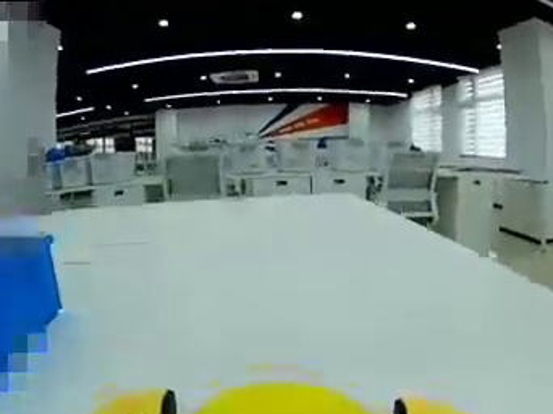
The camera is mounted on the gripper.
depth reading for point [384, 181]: 2.43 m
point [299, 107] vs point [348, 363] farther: point [299, 107]
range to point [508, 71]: 3.31 m
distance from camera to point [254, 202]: 0.95 m
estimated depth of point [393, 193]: 2.45 m
